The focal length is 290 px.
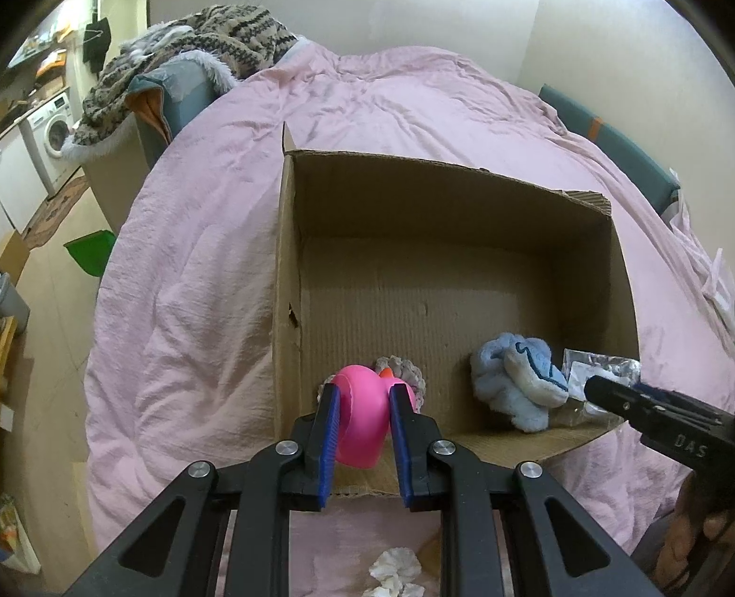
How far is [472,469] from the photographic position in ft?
0.21

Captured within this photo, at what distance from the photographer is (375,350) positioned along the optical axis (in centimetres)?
22.9

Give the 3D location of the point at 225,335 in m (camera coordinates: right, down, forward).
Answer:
(-0.126, 0.031, 0.234)

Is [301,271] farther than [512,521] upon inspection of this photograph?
Yes

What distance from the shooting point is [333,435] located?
0.298 ft

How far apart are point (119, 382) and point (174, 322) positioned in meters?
0.09

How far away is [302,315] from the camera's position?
0.746 ft

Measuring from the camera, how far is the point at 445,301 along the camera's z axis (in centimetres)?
25.1

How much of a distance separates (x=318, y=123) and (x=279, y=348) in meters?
0.53

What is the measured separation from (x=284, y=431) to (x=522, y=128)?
1.20m

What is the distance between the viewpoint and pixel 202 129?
33.8 centimetres

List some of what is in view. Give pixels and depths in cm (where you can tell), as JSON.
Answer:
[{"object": "pink duvet", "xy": [203, 278], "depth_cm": 25.4}, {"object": "open cardboard box", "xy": [462, 202], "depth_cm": 20.1}, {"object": "patterned blanket", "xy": [193, 46]}, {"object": "light blue plush", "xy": [514, 377], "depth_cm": 19.3}, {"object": "pink rubber duck", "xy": [361, 422], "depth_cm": 10.4}]

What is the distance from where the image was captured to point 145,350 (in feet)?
0.70

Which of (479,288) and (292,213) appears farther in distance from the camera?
(479,288)

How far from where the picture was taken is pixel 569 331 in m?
0.26

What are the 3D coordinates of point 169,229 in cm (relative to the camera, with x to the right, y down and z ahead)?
(-21.9, -8.1, 26.3)

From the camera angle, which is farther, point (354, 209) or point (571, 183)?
point (571, 183)

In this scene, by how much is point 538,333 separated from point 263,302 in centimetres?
26.9
